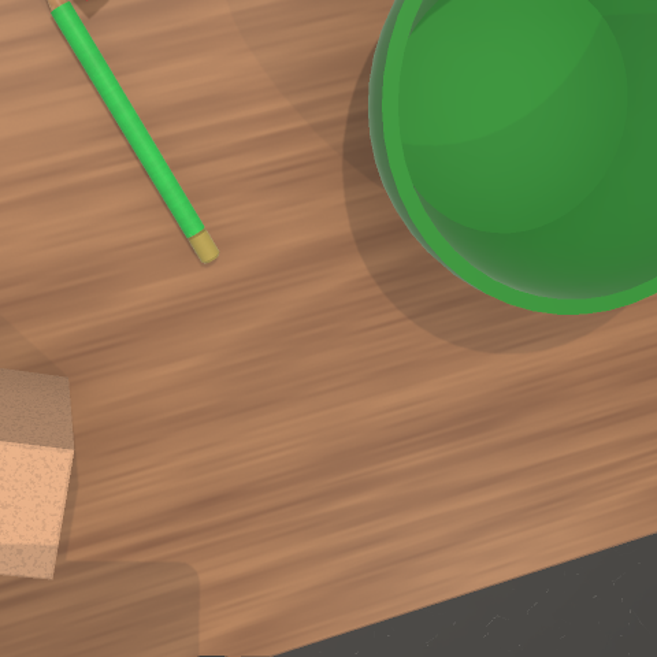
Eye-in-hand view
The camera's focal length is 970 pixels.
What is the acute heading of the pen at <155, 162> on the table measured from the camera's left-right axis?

60 degrees

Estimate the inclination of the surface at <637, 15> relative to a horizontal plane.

65 degrees

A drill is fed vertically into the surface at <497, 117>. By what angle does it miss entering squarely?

0 degrees

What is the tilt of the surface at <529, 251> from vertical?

25 degrees

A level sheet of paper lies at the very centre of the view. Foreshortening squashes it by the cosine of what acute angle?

19 degrees

